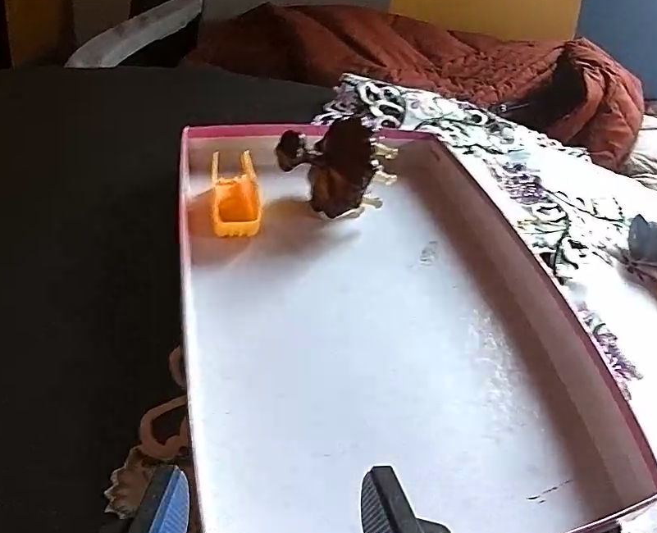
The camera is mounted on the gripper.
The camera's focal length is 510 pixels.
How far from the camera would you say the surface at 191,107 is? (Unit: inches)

16.6 inches from the camera.

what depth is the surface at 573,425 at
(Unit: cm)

Around 21.2 centimeters.

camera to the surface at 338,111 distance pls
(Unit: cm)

Approximately 44.3 centimeters.

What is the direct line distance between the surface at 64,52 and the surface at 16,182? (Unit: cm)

Somewhere around 112.6 centimeters.

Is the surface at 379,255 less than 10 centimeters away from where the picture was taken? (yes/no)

No

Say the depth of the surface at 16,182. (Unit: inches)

Its depth is about 12.0 inches.

